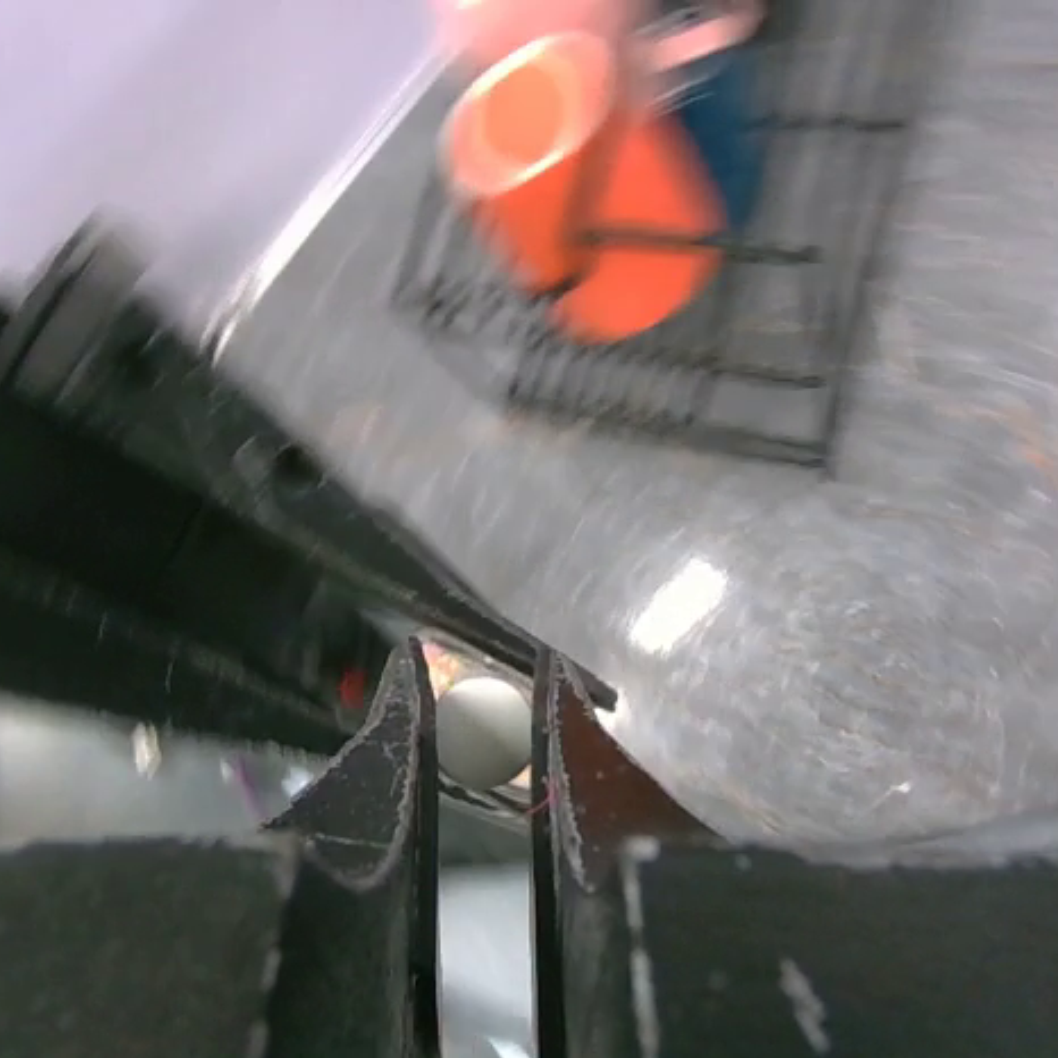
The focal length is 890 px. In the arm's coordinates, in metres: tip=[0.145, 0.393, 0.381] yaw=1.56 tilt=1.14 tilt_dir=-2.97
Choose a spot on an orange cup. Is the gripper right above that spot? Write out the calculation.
Orange cup: at (525, 126)
Where the gripper would land: (745, 737)
Offset right in the picture ~ -0.033 m
Offset up in the picture ~ 0.208 m
Picture right, in the arm's axes = (cos(yaw), sin(yaw)) = (cos(1.56), sin(1.56)) = (0.011, 1.000)
Picture up, in the arm's axes = (-sin(yaw), cos(yaw)) = (-1.000, 0.011)
Move = offset right * picture right + offset up * picture up = -0.033 * (0.011, 1.000) + 0.208 * (-1.000, 0.011) = (-0.208, -0.031) m
Target = tip + move = (0.145, 0.393) + (-0.208, -0.031) = (-0.063, 0.362) m
Distance to move = sqrt((-0.208)**2 + (-0.031)**2) = 0.210 m
Lined up (within 0.02 m)? 0.210 >= 0.02, so no
